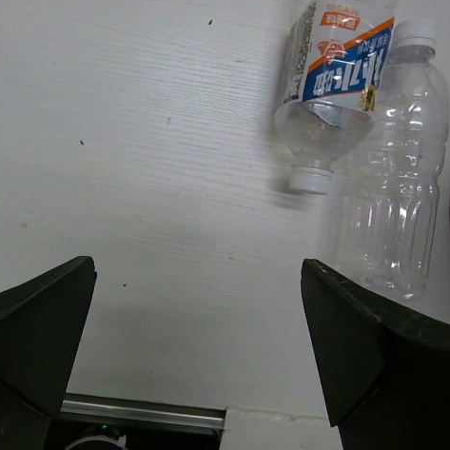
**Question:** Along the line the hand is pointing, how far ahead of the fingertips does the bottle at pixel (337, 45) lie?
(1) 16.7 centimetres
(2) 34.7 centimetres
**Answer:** 1

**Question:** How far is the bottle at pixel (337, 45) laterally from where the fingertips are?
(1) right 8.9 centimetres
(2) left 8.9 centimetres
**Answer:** 1

